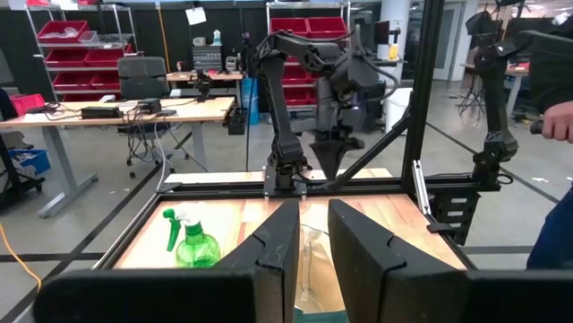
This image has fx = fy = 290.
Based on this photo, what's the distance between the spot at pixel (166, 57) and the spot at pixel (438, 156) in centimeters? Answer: About 429 centimeters.
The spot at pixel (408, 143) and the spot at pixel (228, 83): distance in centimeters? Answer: roughly 380 centimeters
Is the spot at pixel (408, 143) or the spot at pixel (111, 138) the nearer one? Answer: The spot at pixel (408, 143).
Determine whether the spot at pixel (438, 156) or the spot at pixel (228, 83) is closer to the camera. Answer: It looks like the spot at pixel (438, 156) is nearer.
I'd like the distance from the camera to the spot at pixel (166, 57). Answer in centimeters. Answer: Approximately 469 centimeters.
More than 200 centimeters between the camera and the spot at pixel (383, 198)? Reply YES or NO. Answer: NO
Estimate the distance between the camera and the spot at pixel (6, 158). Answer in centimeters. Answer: Its depth is about 239 centimeters.
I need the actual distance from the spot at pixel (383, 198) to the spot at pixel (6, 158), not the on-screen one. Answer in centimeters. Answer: Looks like 305 centimeters.
